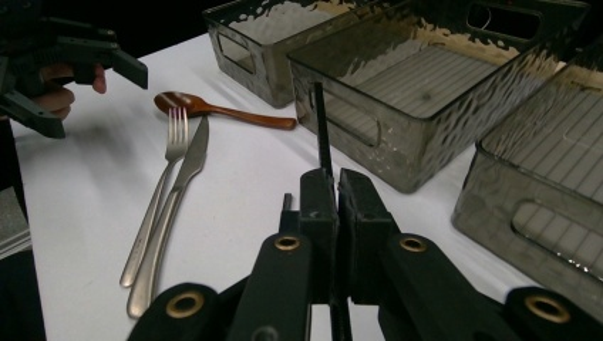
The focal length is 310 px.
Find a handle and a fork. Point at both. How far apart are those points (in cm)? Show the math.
Handle: pixel (141, 297), depth ≈ 21.3 cm
Fork: pixel (177, 147), depth ≈ 32.9 cm
Difference in the image plane ≈ 11.5 cm
Depth difference = 32.9 - 21.3 = 11.6 cm
Total distance = sqrt(difference in the image plane^2 + depth difference^2) = sqrt(11.5^2 + 11.6^2) = 16.3 cm
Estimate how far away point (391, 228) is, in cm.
7.2
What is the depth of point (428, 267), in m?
0.061
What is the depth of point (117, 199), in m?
0.288
